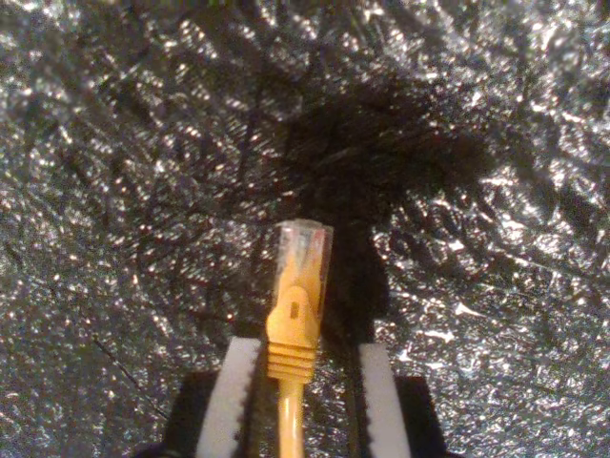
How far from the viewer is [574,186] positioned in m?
0.130

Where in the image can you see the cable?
(291, 324)

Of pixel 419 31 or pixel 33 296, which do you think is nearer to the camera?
pixel 419 31

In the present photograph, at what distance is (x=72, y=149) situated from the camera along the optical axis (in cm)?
12.4

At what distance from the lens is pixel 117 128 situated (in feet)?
0.403

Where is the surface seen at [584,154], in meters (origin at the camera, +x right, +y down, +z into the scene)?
(0.059, -0.016, 0.126)

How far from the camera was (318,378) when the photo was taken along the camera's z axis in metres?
0.151

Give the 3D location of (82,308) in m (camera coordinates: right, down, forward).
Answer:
(-0.055, 0.019, 0.139)

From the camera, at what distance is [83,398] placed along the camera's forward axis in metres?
0.148

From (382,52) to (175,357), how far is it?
0.286ft

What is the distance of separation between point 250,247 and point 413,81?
5.2cm

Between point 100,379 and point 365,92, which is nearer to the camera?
point 365,92

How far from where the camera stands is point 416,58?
11.8cm

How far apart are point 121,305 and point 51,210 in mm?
27

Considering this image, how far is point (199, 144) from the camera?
12.5cm

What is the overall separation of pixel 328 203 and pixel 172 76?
0.140ft

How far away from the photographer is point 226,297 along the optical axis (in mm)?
140

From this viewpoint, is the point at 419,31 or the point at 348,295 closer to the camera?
the point at 419,31

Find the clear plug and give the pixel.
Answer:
[302,245]
